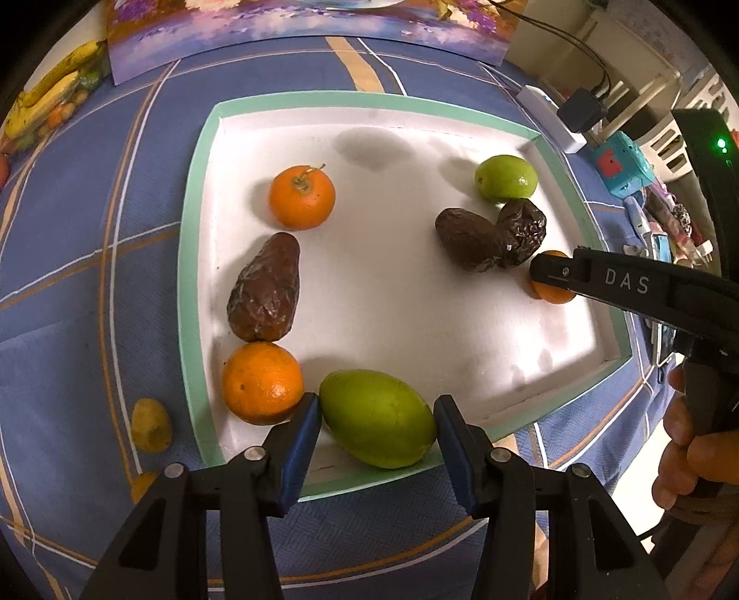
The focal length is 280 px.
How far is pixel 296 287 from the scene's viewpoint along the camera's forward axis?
0.388ft

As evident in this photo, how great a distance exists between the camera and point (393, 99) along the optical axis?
15.8cm

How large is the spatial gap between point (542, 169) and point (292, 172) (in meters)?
0.23

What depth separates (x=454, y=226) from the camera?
0.14 m

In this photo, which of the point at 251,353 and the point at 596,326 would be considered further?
the point at 596,326

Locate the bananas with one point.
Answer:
(44, 104)

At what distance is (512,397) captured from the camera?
0.15 metres

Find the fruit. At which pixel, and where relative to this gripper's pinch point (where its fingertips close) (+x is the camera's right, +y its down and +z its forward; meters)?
(150, 425), offset (-0.100, 0.011, -0.038)

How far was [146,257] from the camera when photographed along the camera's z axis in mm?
122

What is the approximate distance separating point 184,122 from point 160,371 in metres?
0.19

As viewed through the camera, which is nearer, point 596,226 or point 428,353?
point 428,353

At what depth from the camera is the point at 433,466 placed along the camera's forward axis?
4.24 inches

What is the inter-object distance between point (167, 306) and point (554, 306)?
248 mm

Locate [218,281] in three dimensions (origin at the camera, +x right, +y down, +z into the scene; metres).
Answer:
(-0.079, -0.022, 0.128)

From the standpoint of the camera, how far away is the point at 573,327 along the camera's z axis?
0.18 m

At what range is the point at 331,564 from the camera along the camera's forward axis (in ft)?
0.35

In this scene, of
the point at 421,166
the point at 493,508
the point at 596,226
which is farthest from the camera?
the point at 596,226

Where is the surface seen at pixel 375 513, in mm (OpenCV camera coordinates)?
(1, 95, 120)

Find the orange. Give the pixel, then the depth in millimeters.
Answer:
[552, 288], 152 millimeters

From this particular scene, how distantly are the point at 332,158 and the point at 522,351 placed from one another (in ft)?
0.57
